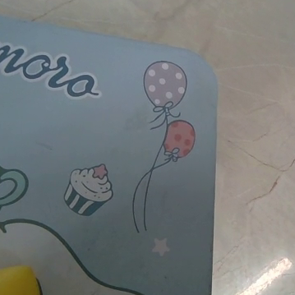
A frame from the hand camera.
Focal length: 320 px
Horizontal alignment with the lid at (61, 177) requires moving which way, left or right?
Left.
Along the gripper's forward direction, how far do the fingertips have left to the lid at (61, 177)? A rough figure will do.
Still 2 cm.
